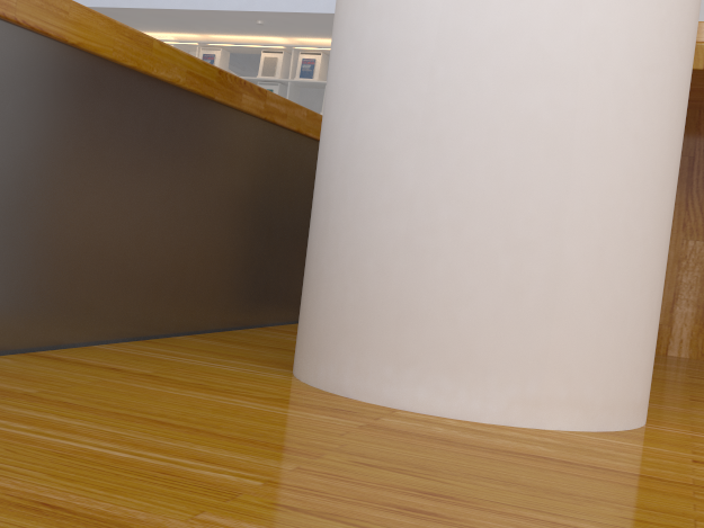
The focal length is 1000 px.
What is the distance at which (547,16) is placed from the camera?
1028 mm

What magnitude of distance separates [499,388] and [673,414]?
36cm

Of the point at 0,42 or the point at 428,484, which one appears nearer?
the point at 428,484

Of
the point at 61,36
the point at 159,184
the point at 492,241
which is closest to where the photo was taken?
the point at 492,241

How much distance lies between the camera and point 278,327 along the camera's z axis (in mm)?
1827

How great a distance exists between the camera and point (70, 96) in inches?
46.0

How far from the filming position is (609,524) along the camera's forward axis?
0.68m

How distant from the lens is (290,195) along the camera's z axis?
6.11 ft

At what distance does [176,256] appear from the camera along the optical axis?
1.47 meters

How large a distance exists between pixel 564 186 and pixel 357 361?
285mm

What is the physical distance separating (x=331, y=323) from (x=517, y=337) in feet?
0.69

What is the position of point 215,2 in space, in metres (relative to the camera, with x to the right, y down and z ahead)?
(-1.25, -2.39, 9.09)

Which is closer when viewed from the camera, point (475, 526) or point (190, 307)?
point (475, 526)

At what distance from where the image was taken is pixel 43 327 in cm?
117

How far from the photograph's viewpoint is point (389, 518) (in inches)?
24.6

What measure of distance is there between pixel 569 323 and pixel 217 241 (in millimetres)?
708

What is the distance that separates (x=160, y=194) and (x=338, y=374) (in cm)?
45

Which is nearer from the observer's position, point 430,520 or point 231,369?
point 430,520

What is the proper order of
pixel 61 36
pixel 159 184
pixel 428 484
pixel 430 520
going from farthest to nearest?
pixel 159 184, pixel 61 36, pixel 428 484, pixel 430 520

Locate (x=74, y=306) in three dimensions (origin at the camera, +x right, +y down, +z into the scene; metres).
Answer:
(-0.35, 0.05, 1.23)

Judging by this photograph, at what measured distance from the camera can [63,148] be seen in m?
1.17

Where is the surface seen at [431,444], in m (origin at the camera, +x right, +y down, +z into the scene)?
(0.07, 0.16, 0.89)

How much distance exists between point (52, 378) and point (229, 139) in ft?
2.29
